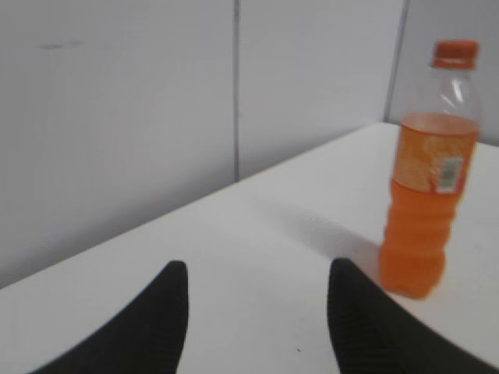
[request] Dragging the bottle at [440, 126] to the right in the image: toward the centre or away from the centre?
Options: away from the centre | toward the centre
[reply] away from the centre
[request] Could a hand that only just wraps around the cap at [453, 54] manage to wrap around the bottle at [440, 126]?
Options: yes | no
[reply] no
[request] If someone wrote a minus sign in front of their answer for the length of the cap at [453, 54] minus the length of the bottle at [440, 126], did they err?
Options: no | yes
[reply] no
